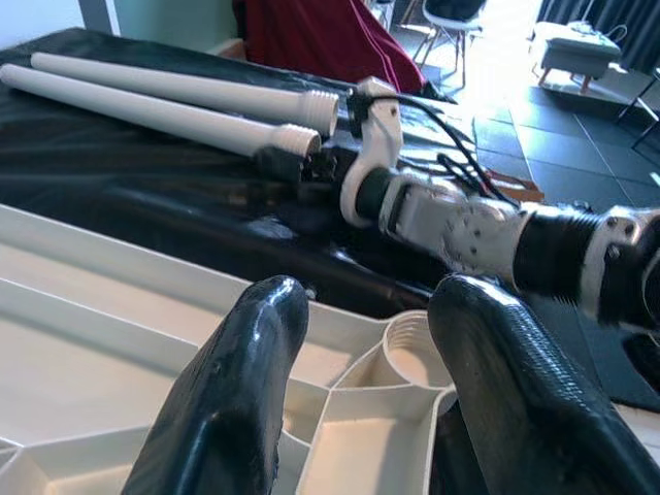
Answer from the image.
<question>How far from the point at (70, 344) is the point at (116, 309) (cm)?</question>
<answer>about 3.7 cm</answer>
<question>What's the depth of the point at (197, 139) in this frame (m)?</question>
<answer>about 0.445 m</answer>
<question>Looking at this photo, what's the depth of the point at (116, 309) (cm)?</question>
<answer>about 28.3 cm</answer>
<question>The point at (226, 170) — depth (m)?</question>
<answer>about 0.414 m</answer>
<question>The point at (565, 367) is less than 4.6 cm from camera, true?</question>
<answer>nope</answer>
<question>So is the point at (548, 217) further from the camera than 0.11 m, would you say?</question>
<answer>yep</answer>
